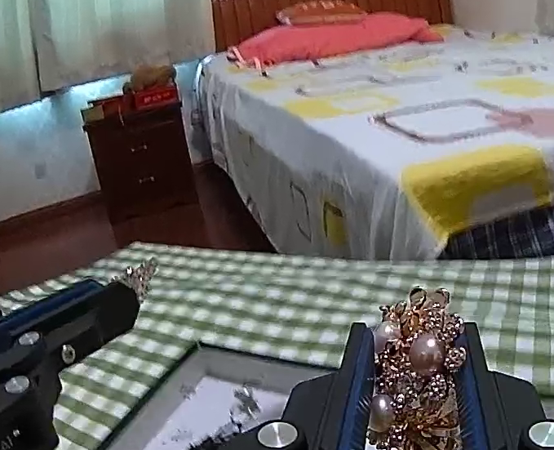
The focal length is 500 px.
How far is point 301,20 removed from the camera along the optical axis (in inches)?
87.62

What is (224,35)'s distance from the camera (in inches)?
94.90

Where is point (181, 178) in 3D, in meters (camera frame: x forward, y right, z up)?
(2.294, -0.446, 0.208)

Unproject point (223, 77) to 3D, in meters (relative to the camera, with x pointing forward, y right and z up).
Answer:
(1.911, -0.225, 0.566)

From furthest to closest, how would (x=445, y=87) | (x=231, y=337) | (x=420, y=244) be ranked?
(x=445, y=87) → (x=420, y=244) → (x=231, y=337)

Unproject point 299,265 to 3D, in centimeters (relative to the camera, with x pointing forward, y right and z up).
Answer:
(62.4, 2.8, -4.9)

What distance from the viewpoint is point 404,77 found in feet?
4.073

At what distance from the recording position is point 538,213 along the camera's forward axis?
0.623 m

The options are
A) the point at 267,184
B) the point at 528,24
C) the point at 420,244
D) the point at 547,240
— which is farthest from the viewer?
the point at 528,24

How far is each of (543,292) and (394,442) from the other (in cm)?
41.9

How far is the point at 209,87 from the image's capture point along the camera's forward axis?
2084 millimetres

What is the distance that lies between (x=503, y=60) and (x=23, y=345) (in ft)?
5.244

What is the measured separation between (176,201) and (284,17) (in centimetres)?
101.3

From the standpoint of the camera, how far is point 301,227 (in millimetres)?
1031

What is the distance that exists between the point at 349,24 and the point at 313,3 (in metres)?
0.214

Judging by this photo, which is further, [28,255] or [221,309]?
[28,255]

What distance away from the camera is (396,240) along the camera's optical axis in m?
0.607

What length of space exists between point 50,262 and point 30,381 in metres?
2.149

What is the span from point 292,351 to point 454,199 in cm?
29.6

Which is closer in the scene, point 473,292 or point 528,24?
point 473,292

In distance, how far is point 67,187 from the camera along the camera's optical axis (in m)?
2.517

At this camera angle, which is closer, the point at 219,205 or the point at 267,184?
the point at 267,184

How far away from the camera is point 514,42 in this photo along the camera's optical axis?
182.1cm
